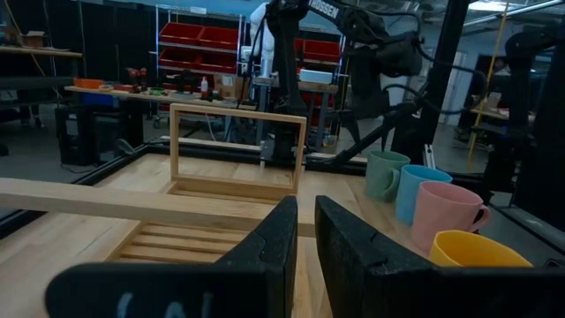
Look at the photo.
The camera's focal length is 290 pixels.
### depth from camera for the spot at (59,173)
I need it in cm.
261.2

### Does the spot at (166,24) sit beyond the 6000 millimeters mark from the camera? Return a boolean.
false

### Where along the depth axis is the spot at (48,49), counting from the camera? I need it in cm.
347.1

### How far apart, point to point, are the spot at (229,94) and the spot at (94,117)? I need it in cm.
135.8

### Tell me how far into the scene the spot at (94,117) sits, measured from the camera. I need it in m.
2.828

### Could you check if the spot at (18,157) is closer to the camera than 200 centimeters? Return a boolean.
false

